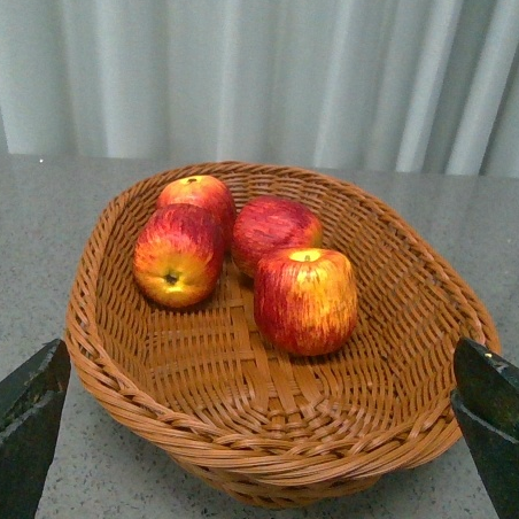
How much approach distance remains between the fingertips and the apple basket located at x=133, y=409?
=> About 5.2 cm.
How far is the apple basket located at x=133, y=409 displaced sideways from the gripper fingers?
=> Around 4.1 cm to the left.
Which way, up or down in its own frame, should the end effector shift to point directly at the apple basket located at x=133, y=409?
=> It's down in the gripper's frame.
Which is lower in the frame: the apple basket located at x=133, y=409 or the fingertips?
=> The apple basket located at x=133, y=409 is lower in the frame.
